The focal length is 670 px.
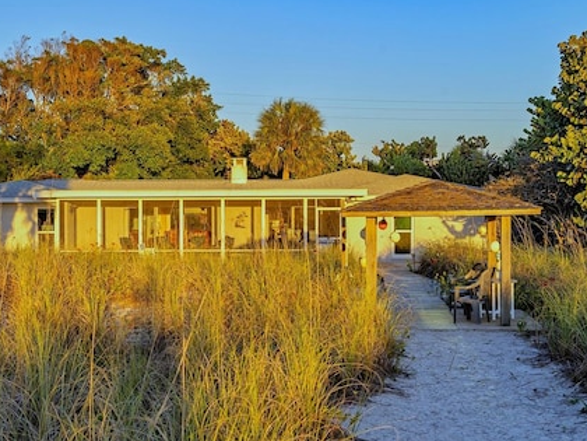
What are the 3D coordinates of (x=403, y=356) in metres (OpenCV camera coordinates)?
(1.33, 1.65, 8.26)

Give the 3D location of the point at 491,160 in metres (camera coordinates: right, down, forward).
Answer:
(9.12, -2.78, 31.89)

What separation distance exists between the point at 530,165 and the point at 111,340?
1668cm

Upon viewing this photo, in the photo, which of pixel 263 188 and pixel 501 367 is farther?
pixel 263 188

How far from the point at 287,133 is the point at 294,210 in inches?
416

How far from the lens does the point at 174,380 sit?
487cm

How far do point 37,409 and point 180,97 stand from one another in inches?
1446

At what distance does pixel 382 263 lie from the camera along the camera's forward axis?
2197cm

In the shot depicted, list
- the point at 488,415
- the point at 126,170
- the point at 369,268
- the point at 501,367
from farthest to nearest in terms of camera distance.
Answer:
1. the point at 126,170
2. the point at 369,268
3. the point at 501,367
4. the point at 488,415

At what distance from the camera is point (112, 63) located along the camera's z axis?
39.4m

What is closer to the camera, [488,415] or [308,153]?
[488,415]

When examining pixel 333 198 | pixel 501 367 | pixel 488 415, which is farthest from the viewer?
pixel 333 198

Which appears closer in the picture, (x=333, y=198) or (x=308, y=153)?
(x=333, y=198)

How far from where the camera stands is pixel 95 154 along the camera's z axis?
102 ft

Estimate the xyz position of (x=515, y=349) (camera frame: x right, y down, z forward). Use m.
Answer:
(2.87, 1.67, 8.96)

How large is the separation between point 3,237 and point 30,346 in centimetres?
1791

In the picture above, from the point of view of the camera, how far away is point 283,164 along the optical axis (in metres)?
32.5

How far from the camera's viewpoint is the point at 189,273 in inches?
381

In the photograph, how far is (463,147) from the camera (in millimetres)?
36895

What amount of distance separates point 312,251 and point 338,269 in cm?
206

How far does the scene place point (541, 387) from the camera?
23.7 feet

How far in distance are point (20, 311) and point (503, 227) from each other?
7307mm

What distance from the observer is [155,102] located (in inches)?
1404
